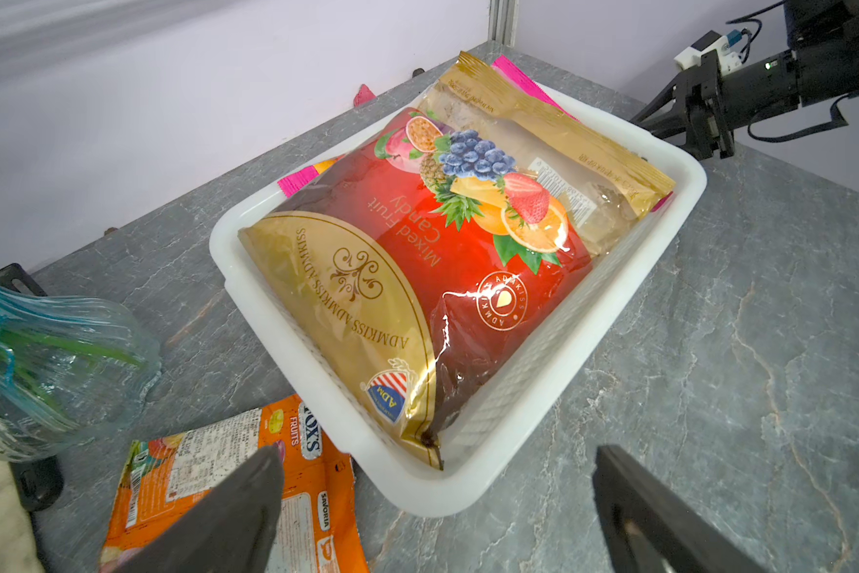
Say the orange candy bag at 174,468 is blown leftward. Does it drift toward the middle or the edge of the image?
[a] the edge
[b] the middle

a

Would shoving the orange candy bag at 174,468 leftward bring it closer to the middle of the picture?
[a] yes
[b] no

b

